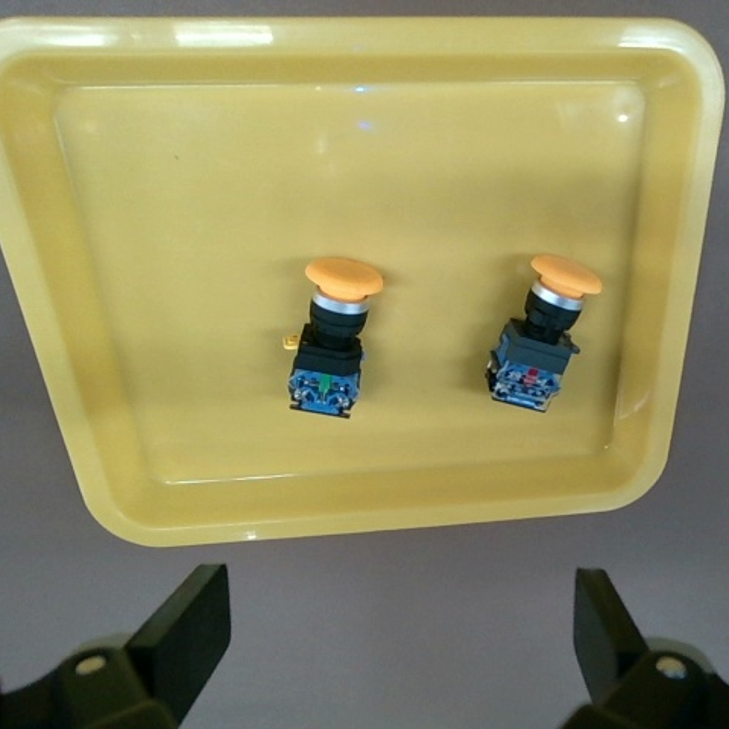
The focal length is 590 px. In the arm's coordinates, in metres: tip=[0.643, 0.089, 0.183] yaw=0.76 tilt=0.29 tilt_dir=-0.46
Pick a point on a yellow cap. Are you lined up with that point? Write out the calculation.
Yellow cap: pixel (347, 280)
Where the gripper would land: (391, 351)
Error right in the picture ≈ -0.020 m
Error up in the picture ≈ 0.049 m
Picture right, in the arm's axes = (cos(yaw), sin(yaw)) = (cos(0.76), sin(0.76)) = (0.725, 0.689)
Picture up, in the arm's axes = (-sin(yaw), cos(yaw)) = (-0.689, 0.725)
Move = error right × picture right + error up × picture up = -0.020 × (0.725, 0.689) + 0.049 × (-0.689, 0.725) = (-0.048, 0.022) m
Goal = tip + move = (0.643, 0.089) + (-0.048, 0.022) = (0.595, 0.111) m
Length of the move = √((-0.048)² + 0.022²) = 0.053 m
Lined up (within 0.02 m)? 0.053 ≥ 0.02, so no
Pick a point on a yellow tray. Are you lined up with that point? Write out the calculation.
Yellow tray: pixel (167, 163)
Where the gripper would land: (391, 351)
Error right in the picture ≈ -0.103 m
Error up in the picture ≈ 0.103 m
Picture right, in the arm's axes = (cos(yaw), sin(yaw)) = (cos(0.76), sin(0.76)) = (0.725, 0.689)
Picture up, in the arm's axes = (-sin(yaw), cos(yaw)) = (-0.689, 0.725)
Move = error right × picture right + error up × picture up = -0.103 × (0.725, 0.689) + 0.103 × (-0.689, 0.725) = (-0.146, 0.004) m
Goal = tip + move = (0.643, 0.089) + (-0.146, 0.004) = (0.497, 0.093) m
Length of the move = √((-0.146)² + 0.004²) = 0.146 m
Lined up (within 0.02 m)? 0.146 ≥ 0.02, so no
